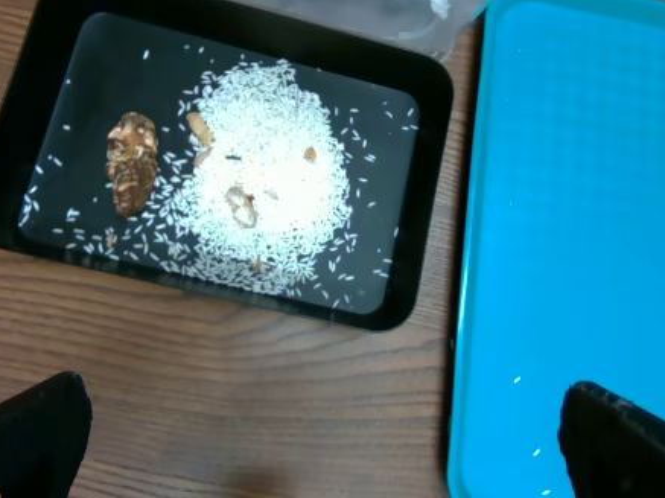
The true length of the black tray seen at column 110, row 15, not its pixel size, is 27.3 centimeters.
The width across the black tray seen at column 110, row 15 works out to 18.9 centimeters.
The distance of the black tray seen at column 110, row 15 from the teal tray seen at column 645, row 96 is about 41.4 centimeters.
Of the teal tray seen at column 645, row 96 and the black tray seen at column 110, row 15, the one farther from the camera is the teal tray.
